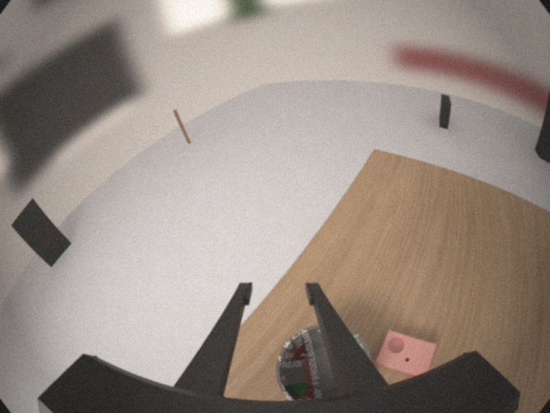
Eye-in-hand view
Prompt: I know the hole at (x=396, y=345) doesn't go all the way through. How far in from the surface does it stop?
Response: 10 mm

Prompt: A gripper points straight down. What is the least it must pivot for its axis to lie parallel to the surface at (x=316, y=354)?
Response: 89 deg

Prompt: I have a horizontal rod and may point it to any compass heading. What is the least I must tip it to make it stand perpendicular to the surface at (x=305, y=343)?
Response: 26 deg

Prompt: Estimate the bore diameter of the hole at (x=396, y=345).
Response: 22 mm

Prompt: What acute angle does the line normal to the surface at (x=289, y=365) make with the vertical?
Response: 66 deg

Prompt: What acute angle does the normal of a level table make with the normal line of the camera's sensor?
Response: 49 deg

